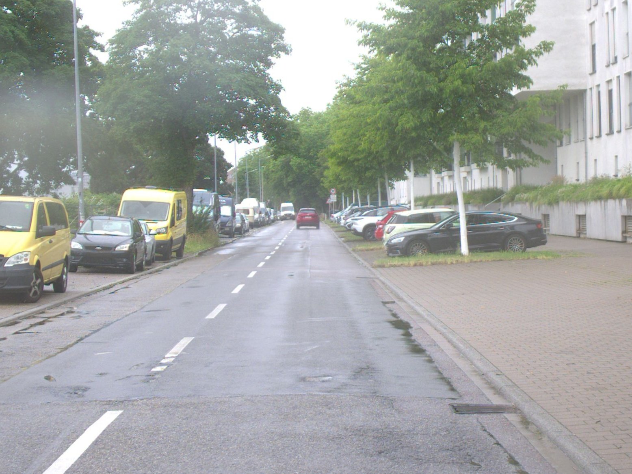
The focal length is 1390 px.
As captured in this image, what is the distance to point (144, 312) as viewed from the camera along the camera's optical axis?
20.0 meters

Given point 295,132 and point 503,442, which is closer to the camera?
point 503,442

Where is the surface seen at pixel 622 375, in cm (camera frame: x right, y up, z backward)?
(257, -115, -1162)

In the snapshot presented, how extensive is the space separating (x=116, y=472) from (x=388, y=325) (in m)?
10.2

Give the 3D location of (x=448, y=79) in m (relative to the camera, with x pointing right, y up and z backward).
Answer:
(3.45, 4.07, -36.25)

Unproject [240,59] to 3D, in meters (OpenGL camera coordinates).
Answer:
(-3.57, 8.31, -65.68)

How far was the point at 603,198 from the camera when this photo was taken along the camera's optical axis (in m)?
49.3

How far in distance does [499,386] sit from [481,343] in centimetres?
308

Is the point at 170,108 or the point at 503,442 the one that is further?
the point at 170,108

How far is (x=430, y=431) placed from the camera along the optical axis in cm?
918

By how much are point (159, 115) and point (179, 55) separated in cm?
286

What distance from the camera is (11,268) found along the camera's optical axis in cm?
2379

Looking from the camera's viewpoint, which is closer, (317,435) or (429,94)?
(317,435)

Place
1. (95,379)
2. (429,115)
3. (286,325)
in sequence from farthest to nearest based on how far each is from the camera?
(429,115)
(286,325)
(95,379)

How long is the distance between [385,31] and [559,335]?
2249 cm

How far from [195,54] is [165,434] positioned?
53539 mm

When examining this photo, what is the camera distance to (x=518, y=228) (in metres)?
40.3

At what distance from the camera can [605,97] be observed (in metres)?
63.0

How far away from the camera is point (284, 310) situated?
1931cm

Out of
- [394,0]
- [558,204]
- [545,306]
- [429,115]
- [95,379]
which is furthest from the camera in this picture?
[558,204]

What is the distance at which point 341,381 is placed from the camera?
11791 millimetres

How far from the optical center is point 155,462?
8.13 metres

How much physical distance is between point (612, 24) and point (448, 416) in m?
54.0
